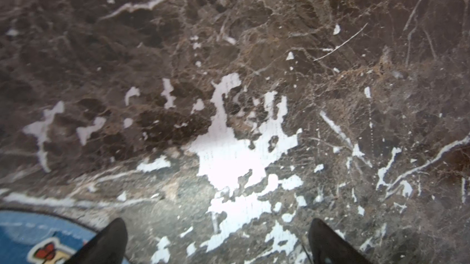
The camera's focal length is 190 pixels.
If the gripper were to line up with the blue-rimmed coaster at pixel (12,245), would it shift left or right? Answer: left
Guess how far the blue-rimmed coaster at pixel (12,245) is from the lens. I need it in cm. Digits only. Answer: 12.1
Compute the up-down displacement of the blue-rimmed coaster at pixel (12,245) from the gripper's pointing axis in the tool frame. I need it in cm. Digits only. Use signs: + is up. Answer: -3.4
